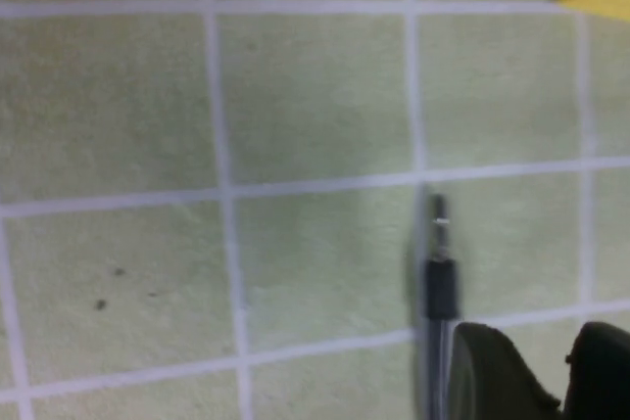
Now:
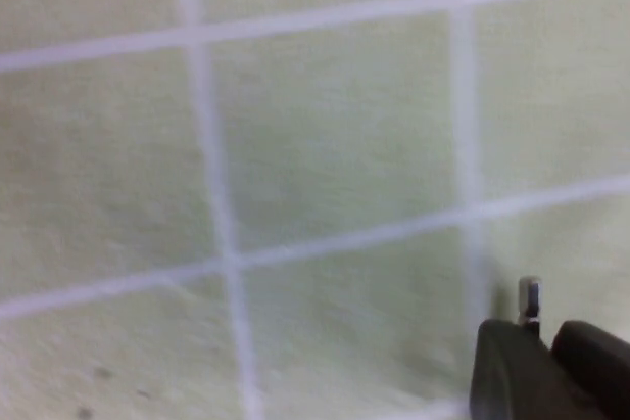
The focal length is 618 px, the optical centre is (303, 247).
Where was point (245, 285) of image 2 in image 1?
[236, 217]
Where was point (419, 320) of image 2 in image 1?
[372, 263]
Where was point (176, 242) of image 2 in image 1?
[185, 174]
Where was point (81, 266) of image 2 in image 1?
[105, 183]
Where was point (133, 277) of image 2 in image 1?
[146, 198]
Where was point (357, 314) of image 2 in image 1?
[324, 252]
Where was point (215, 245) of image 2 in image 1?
[216, 181]
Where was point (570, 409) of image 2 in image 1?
on the gripper
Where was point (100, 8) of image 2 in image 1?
out of view
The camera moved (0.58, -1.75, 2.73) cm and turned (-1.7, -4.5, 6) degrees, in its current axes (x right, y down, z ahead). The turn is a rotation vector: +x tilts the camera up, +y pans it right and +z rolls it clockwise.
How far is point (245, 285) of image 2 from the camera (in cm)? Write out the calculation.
Match in image 1: (236, 217)
Lens distortion: small
Without the rotation = (236, 217) rotated by (1.7, 4.5, -6) degrees = (281, 203)
Disparity in y = 203 − 285 = -82 px
Pixels from centre = 203 − 247 = -44 px
Depth = (focal length × move down − pixels from centre × move ahead) ÷ disparity = (618 × (-1.75) − (-44) × 2.73) ÷ (-82) = (-1081.5 − (-120.12)) ÷ (-82) = -961.38 ÷ (-82) = 11.7 cm
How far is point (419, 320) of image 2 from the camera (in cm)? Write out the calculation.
Match in image 1: (372, 263)
Lens distortion: small
Without the rotation = (372, 263) rotated by (1.7, 4.5, -6) degrees = (422, 235)
Disparity in y = 235 − 320 = -85 px
Pixels from centre = 235 − 247 = -12 px
Depth = (focal length × move down − pixels from centre × move ahead) ÷ disparity = (618 × (-1.75) − (-12) × 2.73) ÷ (-85) = (-1081.5 − (-32.76)) ÷ (-85) = -1048.74 ÷ (-85) = 12.3 cm
